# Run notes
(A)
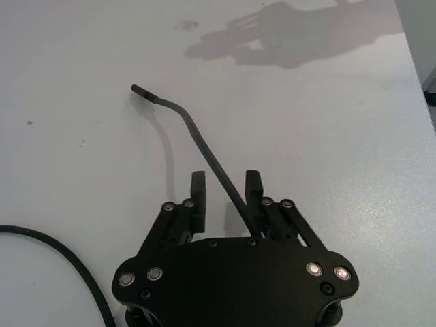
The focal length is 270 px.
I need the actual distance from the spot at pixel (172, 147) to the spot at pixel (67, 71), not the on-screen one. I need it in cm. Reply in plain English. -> ~16.7 cm
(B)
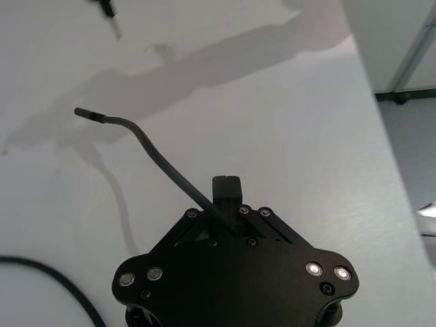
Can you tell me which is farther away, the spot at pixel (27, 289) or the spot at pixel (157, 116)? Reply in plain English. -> The spot at pixel (157, 116) is farther.
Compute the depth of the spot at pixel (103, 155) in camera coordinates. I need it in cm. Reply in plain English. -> That's 24.8 cm.
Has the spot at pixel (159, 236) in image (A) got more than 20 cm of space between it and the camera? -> no
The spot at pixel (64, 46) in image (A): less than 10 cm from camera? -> no
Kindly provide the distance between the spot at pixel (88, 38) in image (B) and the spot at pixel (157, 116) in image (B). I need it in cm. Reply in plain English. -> Roughly 17.9 cm in a straight line.
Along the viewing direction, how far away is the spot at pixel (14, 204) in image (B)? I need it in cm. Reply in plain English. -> The camera is 23.2 cm from the spot at pixel (14, 204) in image (B).
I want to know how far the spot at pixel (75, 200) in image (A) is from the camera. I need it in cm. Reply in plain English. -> 22.0 cm, roughly.
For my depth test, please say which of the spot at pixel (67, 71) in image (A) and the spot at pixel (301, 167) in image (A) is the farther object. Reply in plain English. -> The spot at pixel (67, 71) in image (A) lies farther out.
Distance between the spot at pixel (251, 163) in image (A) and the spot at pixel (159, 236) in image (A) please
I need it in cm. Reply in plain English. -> 11.3 cm or so.
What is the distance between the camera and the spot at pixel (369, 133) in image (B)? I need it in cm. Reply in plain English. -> Around 23.7 cm.
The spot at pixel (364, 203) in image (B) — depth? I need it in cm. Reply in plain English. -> 20.8 cm.
